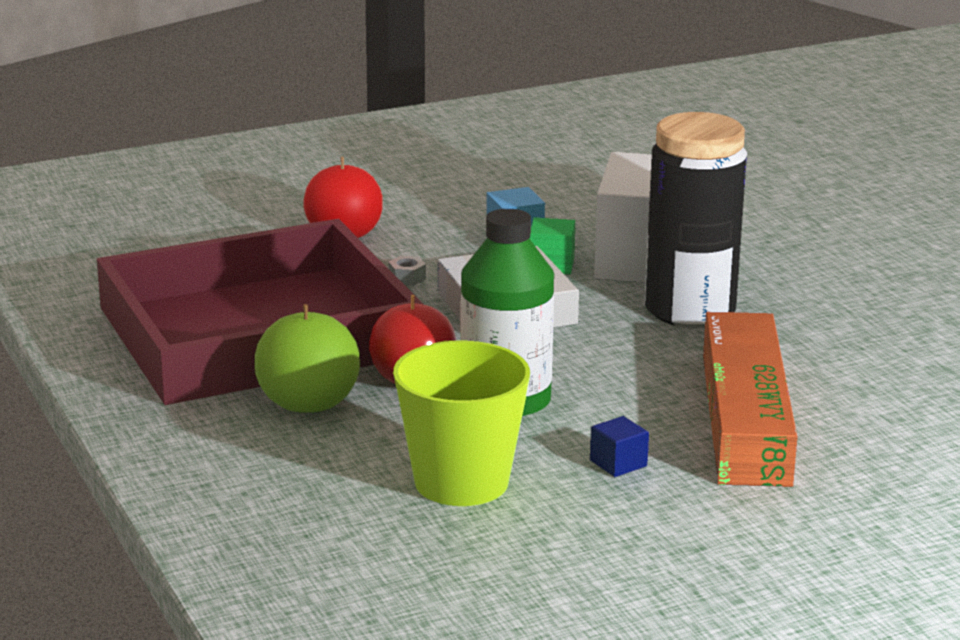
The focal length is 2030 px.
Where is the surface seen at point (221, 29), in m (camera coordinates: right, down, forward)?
(-0.632, -0.710, 4.949)

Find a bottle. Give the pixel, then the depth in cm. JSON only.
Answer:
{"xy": [512, 299], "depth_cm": 134.0}

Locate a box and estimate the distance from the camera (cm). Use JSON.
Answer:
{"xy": [748, 400], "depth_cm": 132.2}

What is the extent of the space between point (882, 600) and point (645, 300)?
15.89 inches

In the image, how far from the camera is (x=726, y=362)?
1372mm

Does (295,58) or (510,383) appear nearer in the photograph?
(510,383)

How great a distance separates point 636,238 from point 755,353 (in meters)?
0.210

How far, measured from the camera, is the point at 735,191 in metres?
1.465

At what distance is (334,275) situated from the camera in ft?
5.183

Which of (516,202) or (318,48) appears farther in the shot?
(318,48)

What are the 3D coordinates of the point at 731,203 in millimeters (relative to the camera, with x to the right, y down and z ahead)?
(182, -84, 1466)

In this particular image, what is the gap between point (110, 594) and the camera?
2704 millimetres

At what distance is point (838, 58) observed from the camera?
6.841ft

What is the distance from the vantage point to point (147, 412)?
1.381 m

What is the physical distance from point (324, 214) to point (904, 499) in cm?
55.2

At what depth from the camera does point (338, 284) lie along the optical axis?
1.565 m

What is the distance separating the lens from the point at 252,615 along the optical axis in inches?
45.69

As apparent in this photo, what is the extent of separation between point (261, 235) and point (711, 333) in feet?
1.199

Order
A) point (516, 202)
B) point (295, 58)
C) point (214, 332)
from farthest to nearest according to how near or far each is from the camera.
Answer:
point (295, 58) → point (516, 202) → point (214, 332)
